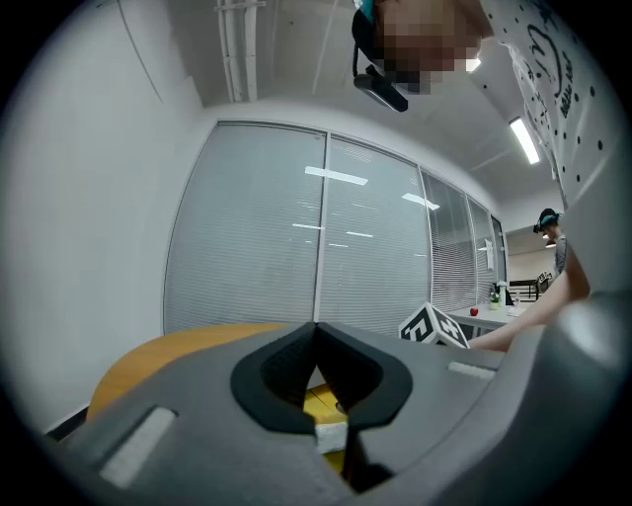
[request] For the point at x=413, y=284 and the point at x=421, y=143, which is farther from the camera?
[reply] The point at x=421, y=143.
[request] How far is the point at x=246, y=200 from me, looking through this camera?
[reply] About 98.3 cm.
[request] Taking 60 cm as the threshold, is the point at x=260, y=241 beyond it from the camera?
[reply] Yes.
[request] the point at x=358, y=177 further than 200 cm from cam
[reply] No.
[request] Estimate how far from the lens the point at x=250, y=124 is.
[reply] About 108.3 cm.
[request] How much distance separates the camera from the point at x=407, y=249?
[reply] About 121.1 cm.
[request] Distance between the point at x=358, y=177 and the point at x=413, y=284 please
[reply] About 106.7 cm.
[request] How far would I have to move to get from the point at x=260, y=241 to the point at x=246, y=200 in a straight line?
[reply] About 32.9 cm.
